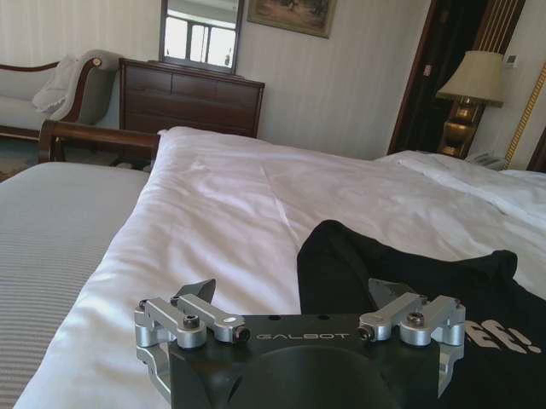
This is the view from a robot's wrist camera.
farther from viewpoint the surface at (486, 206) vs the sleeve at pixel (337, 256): The surface at (486, 206).
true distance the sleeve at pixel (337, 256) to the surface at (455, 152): 7.7 feet.
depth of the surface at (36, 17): 9.1 feet.
